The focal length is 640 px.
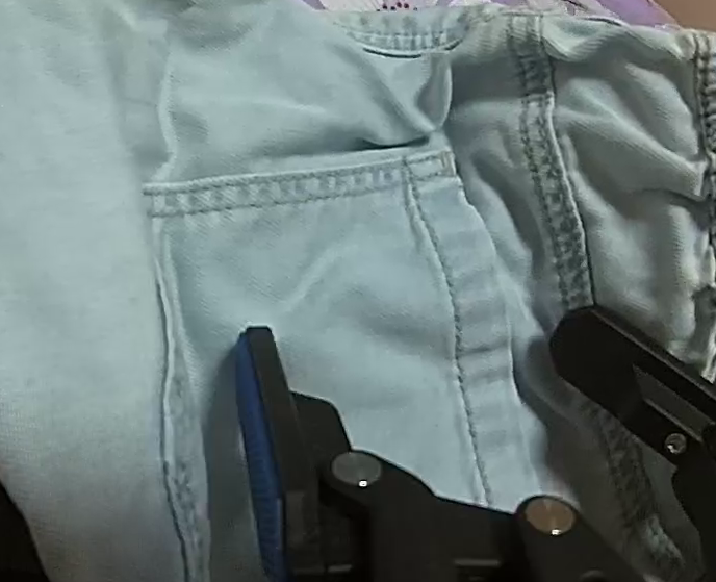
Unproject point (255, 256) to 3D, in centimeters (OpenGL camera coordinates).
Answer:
(-2.1, 0.7, -13.3)

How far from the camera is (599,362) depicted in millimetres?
152

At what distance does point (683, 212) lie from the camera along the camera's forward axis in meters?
0.14

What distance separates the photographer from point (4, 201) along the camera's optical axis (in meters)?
0.09

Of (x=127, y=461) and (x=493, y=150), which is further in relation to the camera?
(x=493, y=150)

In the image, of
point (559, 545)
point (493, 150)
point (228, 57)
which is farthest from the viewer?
point (493, 150)

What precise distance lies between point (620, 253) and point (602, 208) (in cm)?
1.2

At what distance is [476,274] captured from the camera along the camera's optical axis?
0.501 ft

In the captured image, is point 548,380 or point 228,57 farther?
point 548,380

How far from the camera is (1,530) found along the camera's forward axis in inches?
2.84

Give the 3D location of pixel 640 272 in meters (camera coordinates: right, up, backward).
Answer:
(0.072, 0.002, -0.151)

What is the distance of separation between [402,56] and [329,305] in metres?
0.07

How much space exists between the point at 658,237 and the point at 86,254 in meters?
0.13

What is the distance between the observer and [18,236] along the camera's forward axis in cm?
8.7

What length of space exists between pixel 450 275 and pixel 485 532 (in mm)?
76

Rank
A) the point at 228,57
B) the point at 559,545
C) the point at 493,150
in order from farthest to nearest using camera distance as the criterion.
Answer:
the point at 493,150 > the point at 228,57 > the point at 559,545

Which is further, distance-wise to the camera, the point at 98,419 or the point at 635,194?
the point at 635,194

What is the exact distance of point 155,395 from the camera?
0.10 metres

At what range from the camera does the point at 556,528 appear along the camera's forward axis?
0.08 meters

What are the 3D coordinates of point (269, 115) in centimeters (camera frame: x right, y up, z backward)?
(-1.9, 3.9, -13.8)

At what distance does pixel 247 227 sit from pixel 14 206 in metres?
0.05

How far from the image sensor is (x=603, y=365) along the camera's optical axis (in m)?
0.15
